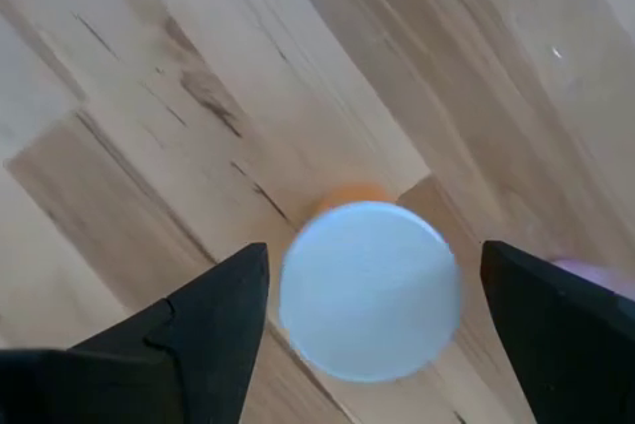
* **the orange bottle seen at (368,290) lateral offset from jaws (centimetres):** 0.5 left
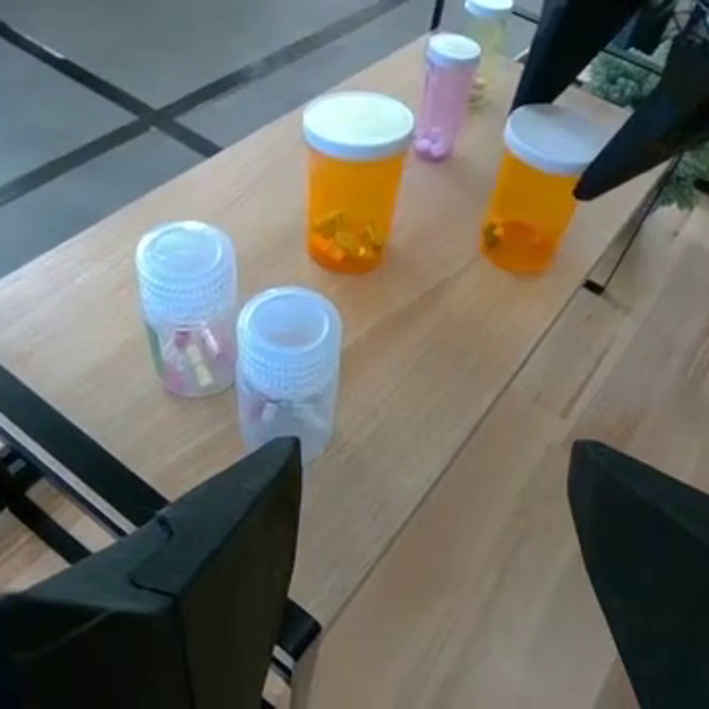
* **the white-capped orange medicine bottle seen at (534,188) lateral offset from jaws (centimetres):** 5.2 right
